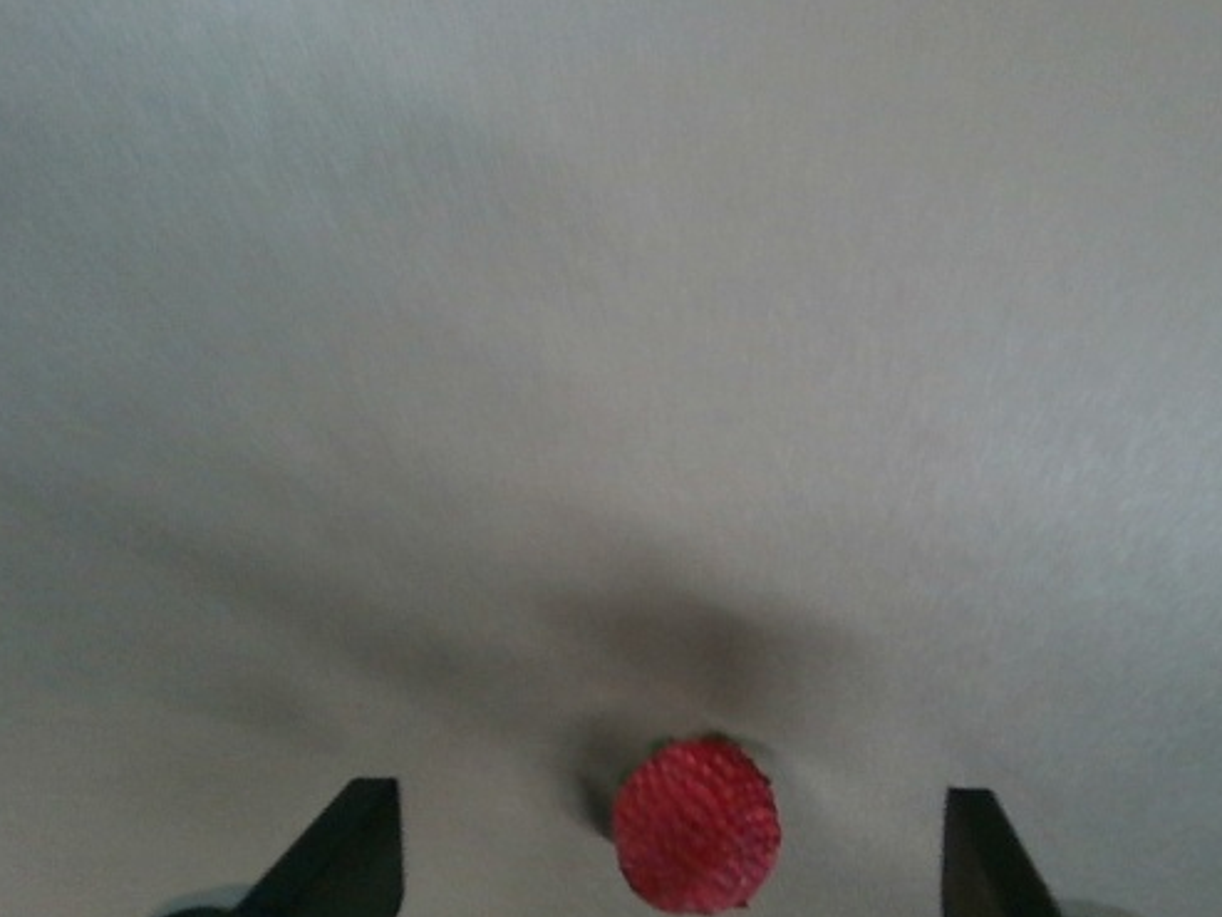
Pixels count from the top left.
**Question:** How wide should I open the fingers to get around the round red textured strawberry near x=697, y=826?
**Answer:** 1.1in

